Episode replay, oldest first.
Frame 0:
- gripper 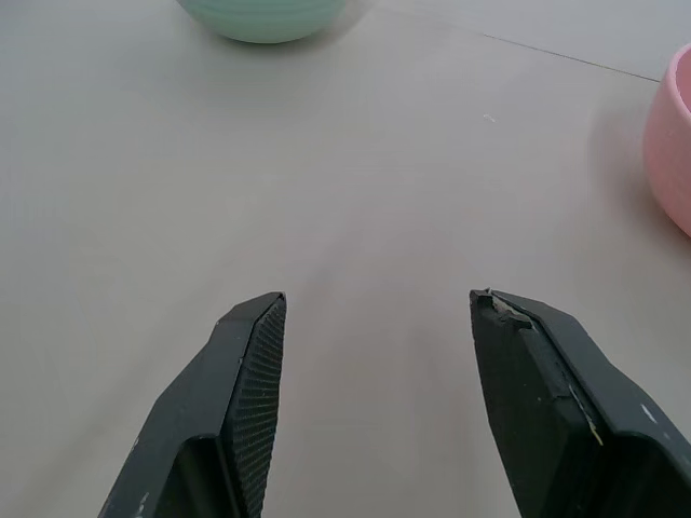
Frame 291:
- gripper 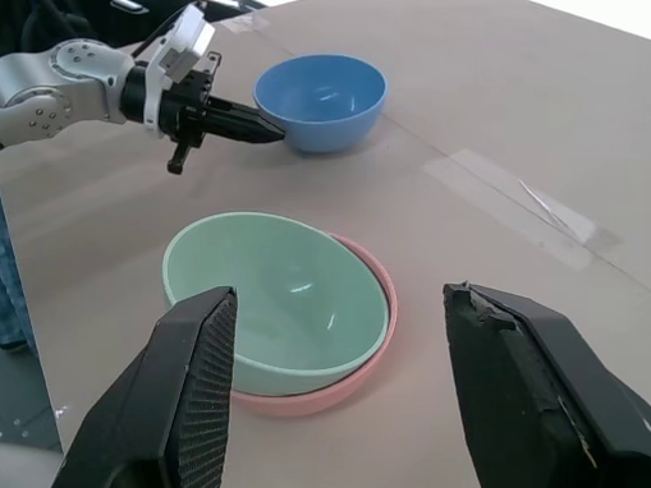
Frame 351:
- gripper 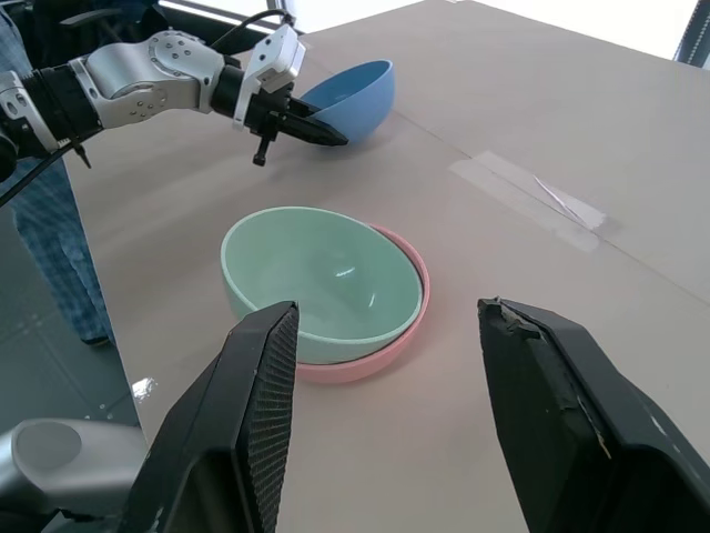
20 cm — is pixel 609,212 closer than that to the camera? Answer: no
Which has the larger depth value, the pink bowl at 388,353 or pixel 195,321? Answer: pixel 195,321
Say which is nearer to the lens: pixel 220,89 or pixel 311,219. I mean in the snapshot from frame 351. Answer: pixel 311,219
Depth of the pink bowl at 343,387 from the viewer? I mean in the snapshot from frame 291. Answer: 26.1 cm
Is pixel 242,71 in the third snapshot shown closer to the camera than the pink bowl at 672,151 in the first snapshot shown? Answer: no
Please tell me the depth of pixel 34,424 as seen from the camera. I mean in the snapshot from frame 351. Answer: 40.0 cm
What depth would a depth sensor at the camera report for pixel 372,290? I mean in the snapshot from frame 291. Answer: 30.6 cm
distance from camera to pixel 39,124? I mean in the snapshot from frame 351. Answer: 35.5 cm
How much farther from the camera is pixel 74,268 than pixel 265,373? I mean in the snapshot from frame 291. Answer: 16.3 cm
